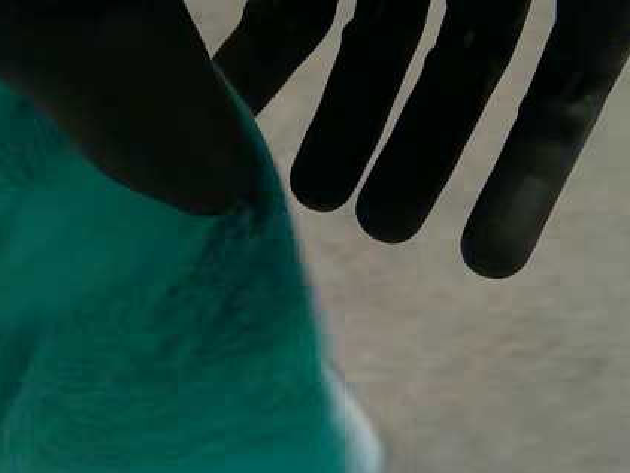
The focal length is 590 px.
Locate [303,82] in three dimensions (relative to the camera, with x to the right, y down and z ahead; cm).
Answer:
(-1.3, -17.8, 68.9)

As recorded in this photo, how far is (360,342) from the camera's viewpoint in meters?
0.743

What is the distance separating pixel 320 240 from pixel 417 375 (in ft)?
0.684

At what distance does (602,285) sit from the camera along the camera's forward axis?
0.656m

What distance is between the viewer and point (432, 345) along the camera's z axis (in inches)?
28.40

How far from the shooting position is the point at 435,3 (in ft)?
2.091

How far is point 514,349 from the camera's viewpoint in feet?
2.287

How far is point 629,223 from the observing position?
0.635 metres

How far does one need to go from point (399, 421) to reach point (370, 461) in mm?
64

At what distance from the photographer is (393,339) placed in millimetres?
731

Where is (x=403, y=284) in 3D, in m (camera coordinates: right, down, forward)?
(0.108, 0.058, 0.713)

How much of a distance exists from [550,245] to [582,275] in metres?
0.050

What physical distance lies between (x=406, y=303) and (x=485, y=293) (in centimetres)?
9.4

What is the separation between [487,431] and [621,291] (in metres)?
0.236

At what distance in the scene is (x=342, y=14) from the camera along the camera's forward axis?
66.1cm

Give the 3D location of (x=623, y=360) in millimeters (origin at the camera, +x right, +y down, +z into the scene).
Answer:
(355, 143, 668)

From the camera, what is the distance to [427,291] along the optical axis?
707 millimetres

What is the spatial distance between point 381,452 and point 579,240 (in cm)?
36.2
